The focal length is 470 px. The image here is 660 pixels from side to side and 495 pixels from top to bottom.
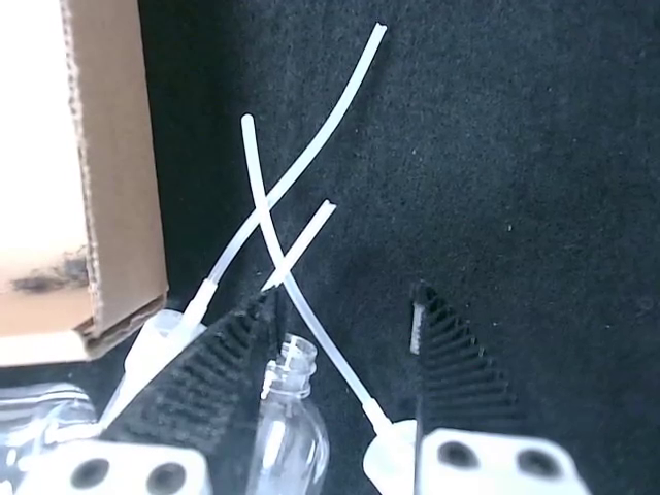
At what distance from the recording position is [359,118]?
0.142m

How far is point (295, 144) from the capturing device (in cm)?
14.3

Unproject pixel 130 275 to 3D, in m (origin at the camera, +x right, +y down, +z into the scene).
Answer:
(-0.047, 0.008, 0.113)

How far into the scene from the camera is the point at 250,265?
0.145m

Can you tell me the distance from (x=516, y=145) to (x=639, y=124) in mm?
38

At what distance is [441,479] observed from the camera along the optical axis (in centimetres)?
7.2

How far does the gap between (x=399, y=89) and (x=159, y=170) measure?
7.7 cm

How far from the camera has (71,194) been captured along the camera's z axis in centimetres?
14.2

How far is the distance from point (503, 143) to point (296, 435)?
0.350 ft

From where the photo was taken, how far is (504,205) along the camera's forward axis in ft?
0.474

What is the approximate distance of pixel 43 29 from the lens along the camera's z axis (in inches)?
5.45

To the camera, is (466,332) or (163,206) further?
(163,206)

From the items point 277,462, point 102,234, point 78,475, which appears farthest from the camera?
point 277,462

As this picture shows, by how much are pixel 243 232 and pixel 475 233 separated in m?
0.072

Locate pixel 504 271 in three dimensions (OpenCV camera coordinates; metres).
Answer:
(0.056, 0.010, 0.146)

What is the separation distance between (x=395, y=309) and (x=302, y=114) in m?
0.067

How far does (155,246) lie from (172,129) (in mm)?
36

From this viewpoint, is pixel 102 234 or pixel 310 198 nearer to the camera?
pixel 102 234

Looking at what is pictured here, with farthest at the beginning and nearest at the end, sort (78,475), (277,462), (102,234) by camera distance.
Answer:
(277,462) → (102,234) → (78,475)

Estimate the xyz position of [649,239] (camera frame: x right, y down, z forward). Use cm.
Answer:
(10.1, 0.0, 14.6)

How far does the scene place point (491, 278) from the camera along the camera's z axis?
0.481 feet

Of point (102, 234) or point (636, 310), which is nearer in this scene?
point (102, 234)

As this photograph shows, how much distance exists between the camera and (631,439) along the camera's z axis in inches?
5.97
